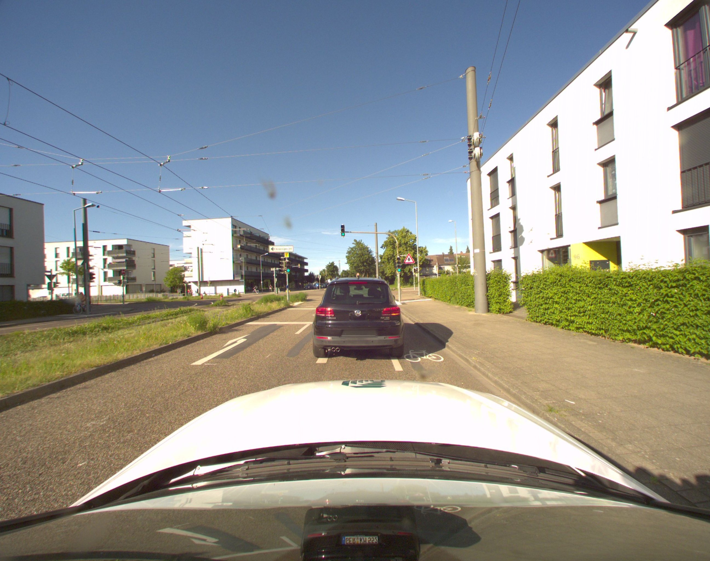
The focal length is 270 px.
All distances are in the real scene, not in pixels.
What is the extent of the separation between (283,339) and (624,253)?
1114 centimetres

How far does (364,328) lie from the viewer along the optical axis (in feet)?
16.2

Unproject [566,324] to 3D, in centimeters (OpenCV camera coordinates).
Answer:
(542, 118, 695)

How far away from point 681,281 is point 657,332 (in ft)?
3.43

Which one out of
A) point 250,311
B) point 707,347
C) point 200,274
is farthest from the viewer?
point 200,274

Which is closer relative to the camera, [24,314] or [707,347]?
[707,347]

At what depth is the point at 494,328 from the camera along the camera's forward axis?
744 cm

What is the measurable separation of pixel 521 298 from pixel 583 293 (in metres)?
2.28

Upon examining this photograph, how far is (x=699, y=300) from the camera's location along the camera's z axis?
4133mm

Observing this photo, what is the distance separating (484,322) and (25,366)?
10.6 metres

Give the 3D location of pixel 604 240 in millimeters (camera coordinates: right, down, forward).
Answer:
(9346, -1467, 10164)

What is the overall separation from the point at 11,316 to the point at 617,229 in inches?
1262

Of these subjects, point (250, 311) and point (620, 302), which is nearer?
point (620, 302)

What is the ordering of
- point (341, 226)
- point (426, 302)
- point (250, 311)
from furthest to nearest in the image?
point (341, 226) > point (426, 302) > point (250, 311)

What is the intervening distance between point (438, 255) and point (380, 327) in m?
74.8

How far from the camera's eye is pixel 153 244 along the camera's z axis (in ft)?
218

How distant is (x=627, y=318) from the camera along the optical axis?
531 centimetres

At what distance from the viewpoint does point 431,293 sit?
20.0 m

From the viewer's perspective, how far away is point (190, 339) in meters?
7.04

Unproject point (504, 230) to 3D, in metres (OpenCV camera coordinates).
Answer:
(8.59, -2.84, 15.76)

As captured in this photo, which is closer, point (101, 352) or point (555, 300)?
point (101, 352)

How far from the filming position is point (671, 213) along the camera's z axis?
7369 mm

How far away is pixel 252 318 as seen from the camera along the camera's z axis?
36.4 feet
